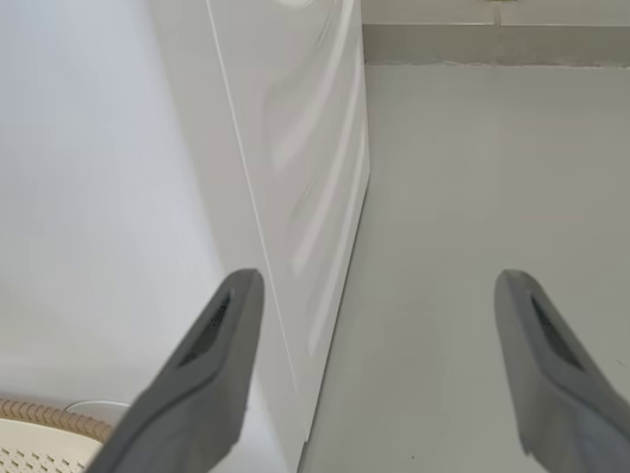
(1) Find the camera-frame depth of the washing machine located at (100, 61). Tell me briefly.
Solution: Close to 205 millimetres.
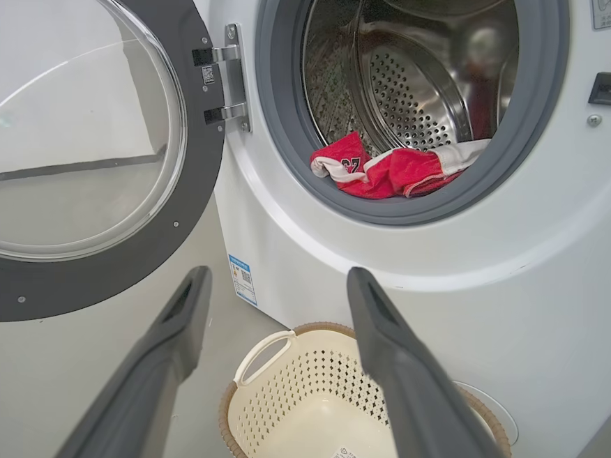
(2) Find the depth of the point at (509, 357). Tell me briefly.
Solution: Close to 366 millimetres.
